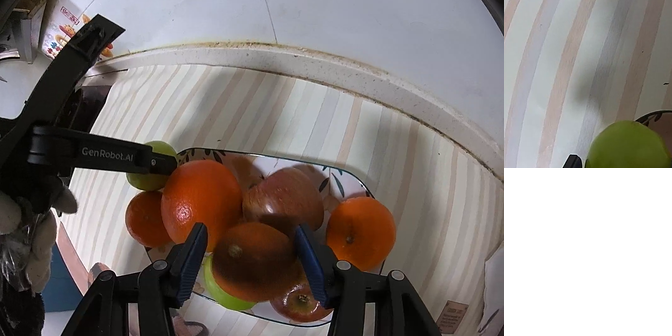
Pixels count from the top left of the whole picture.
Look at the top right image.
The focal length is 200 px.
(1) In three-dimensional space, how far apart are point (632, 72) and the striped mat at (511, 81) in cm?
Solution: 11.5
(2) How much is the distance from point (597, 51) to point (545, 25) in cm?
Solution: 5.8
(3) Point (541, 138) to point (608, 114), how far in cm?
Solution: 6.8
(4) What depth would a depth sensor at the camera report for the striped mat at (511, 81) in cm?
Solution: 18.3
(5) I need the actual distance from point (580, 18) to point (550, 47), not the on-screen one. In cm, please.
Solution: 3.9
